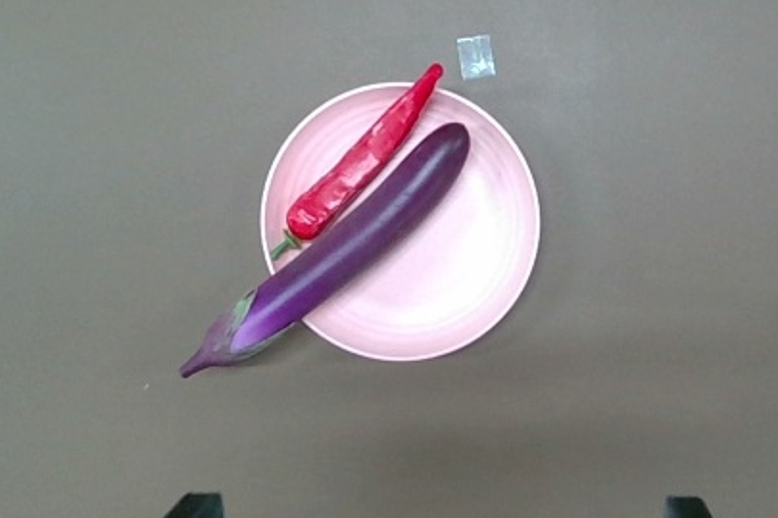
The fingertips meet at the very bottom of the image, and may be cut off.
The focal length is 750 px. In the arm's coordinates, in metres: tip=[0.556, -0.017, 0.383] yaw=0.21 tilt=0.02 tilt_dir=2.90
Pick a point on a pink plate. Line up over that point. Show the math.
Pink plate: at (460, 271)
Where the gripper would land: (488, 274)
Gap right in the picture ≈ -0.021 m
Gap up in the picture ≈ 0.002 m
Picture right, in the arm's axes = (cos(yaw), sin(yaw)) = (cos(0.21), sin(0.21)) = (0.978, 0.208)
Picture up, in the arm's axes = (-sin(yaw), cos(yaw)) = (-0.208, 0.978)
Move = gap right × picture right + gap up × picture up = -0.021 × (0.978, 0.208) + 0.002 × (-0.208, 0.978) = (-0.021, -0.002) m
New position = tip + move = (0.556, -0.017) + (-0.021, -0.002) = (0.535, -0.019) m
Length of the move = √((-0.021)² + (-0.002)²) = 0.021 m
Lined up before moving (within 0.02 m)? 0.021 ≥ 0.02, so no
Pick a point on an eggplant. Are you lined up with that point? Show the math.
Eggplant: at (354, 242)
Where the gripper would land: (488, 274)
Gap right in the picture ≈ -0.088 m
Gap up in the picture ≈ 0.029 m
Picture right, in the arm's axes = (cos(yaw), sin(yaw)) = (cos(0.21), sin(0.21)) = (0.978, 0.208)
Picture up, in the arm's axes = (-sin(yaw), cos(yaw)) = (-0.208, 0.978)
Move = gap right × picture right + gap up × picture up = -0.088 × (0.978, 0.208) + 0.029 × (-0.208, 0.978) = (-0.092, 0.010) m
New position = tip + move = (0.556, -0.017) + (-0.092, 0.010) = (0.464, -0.007) m
Length of the move = √((-0.092)² + 0.010²) = 0.093 m
Lined up (within 0.02 m)? 0.093 ≥ 0.02, so no
